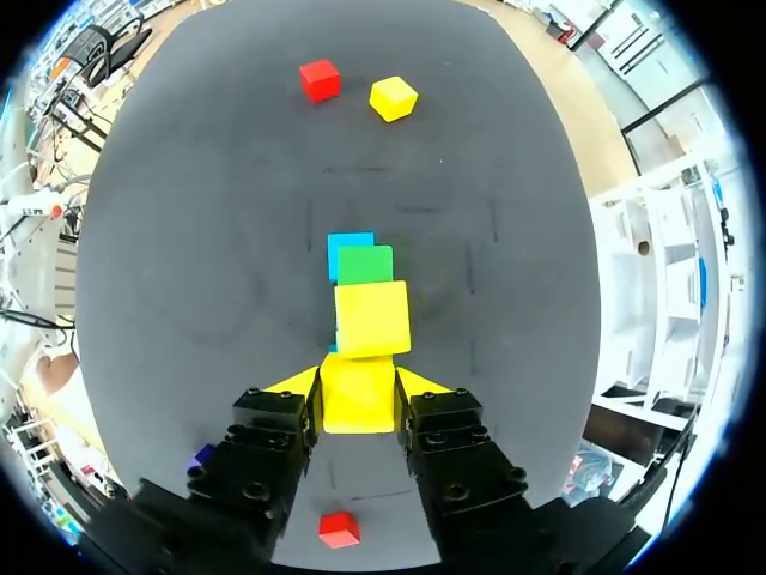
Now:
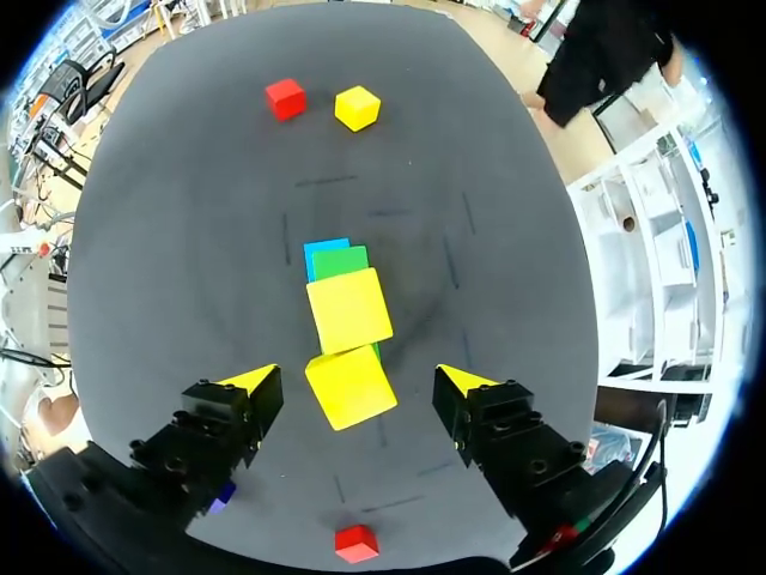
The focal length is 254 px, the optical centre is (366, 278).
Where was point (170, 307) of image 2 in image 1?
[184, 283]
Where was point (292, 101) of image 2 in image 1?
[327, 84]
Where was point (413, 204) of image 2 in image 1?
[440, 205]
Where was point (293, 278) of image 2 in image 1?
[313, 265]
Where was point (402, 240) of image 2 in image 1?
[426, 240]
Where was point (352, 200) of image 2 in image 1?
[380, 194]
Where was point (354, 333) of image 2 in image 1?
[373, 342]
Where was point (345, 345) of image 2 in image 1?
[362, 353]
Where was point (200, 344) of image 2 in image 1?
[212, 323]
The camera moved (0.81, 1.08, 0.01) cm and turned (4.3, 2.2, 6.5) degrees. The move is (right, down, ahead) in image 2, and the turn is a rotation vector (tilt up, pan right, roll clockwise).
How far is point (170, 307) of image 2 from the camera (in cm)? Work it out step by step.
Same point in image 1: (184, 283)
Lens distortion: too large to triangulate
Estimated depth ≈ 17.0 cm
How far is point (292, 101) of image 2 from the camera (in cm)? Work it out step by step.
Same point in image 1: (327, 84)
Lens distortion: too large to triangulate
Estimated depth ≈ 19.2 cm
